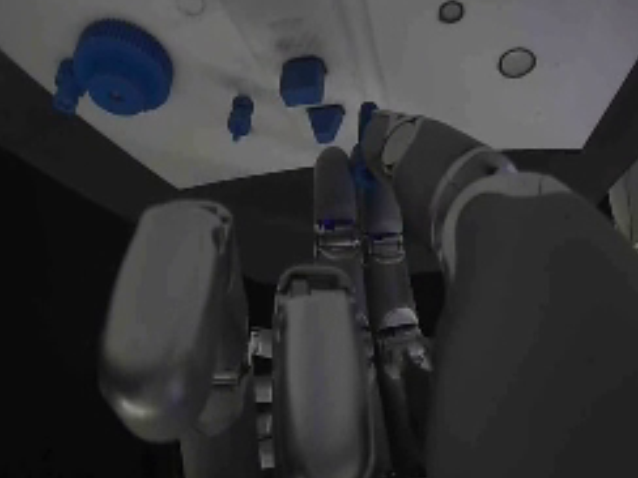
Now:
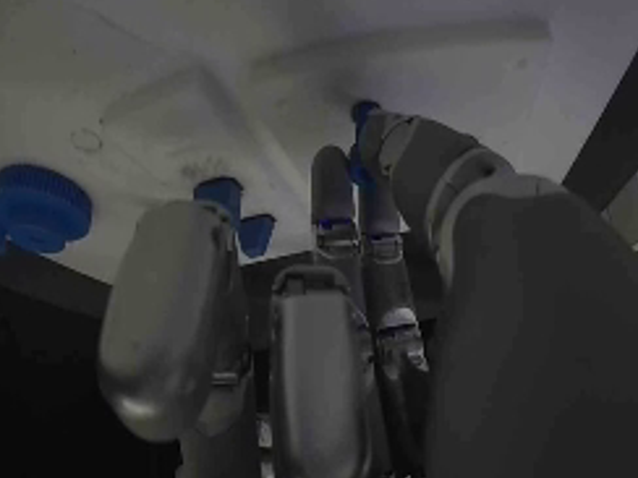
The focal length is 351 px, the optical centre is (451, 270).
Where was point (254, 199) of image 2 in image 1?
[335, 85]
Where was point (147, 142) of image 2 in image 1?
[252, 10]
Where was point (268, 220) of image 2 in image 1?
[339, 111]
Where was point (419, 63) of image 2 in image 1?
out of view
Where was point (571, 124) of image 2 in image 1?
[613, 61]
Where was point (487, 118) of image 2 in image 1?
[547, 39]
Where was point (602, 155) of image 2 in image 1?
[636, 101]
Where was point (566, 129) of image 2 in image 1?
[608, 66]
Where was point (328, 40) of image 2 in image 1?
out of view
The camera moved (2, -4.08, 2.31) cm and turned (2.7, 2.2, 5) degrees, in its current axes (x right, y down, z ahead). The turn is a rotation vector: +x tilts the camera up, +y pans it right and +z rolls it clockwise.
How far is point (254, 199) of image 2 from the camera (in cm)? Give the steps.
In image 1: (335, 85)
Lens distortion: too large to triangulate
Depth ≈ 16.7 cm
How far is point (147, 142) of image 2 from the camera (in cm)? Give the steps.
In image 1: (252, 10)
Lens distortion: too large to triangulate
Depth ≈ 11.1 cm
